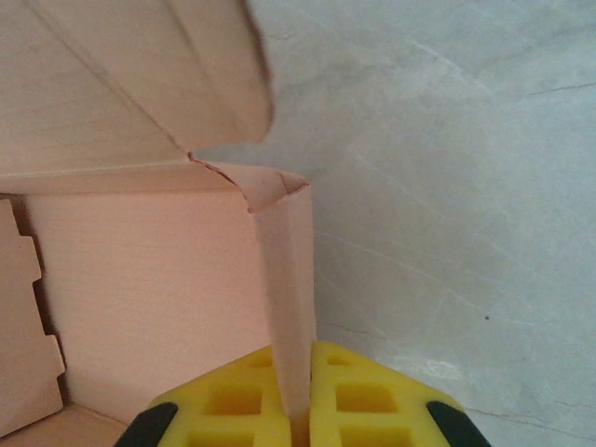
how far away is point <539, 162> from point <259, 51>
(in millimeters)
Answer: 86
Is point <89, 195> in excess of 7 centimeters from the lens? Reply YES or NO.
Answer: YES
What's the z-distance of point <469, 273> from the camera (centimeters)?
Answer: 10.9
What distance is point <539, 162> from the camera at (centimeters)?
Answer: 9.8
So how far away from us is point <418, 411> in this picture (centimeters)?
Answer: 6.0
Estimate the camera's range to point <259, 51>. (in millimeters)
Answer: 110
